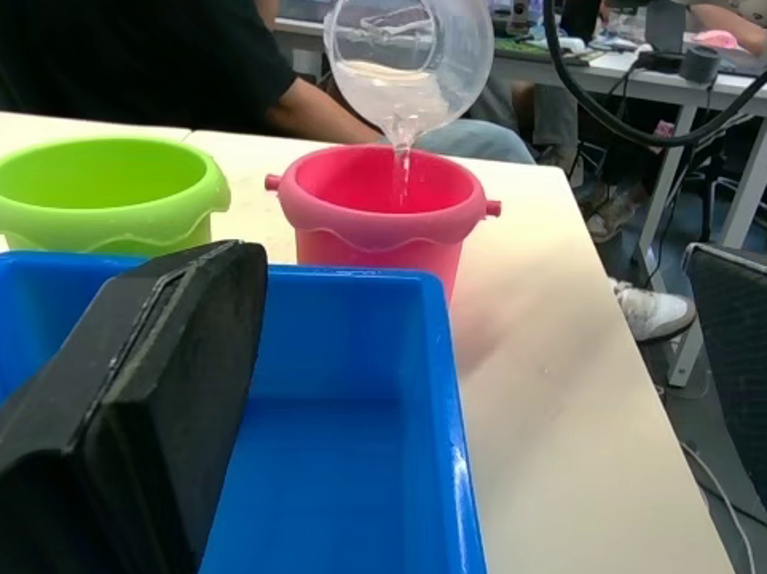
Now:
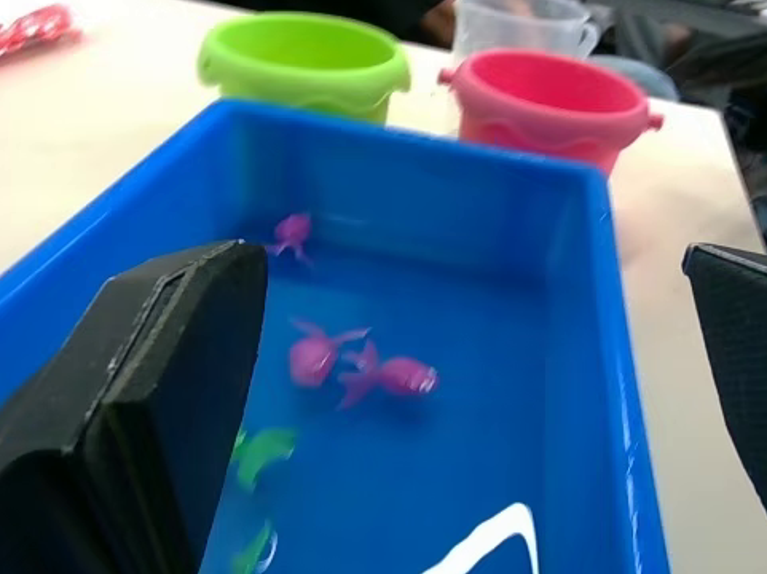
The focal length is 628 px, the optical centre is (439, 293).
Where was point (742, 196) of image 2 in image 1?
[592, 257]
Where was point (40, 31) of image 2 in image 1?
out of view
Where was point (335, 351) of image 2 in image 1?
hidden
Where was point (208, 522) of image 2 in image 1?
on the gripper
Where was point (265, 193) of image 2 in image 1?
hidden
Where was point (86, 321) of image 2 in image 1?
on the gripper
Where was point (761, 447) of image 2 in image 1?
on the gripper
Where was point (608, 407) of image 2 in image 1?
out of view
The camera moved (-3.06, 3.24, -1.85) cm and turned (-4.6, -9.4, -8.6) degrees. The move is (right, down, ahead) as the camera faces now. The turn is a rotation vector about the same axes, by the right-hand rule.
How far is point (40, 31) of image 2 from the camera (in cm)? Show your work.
Same point in image 1: out of view, so can't triangulate
Depth ≈ 52.6 cm
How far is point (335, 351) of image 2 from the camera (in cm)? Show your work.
Same point in image 1: hidden, so can't triangulate
Depth ≈ 26.6 cm
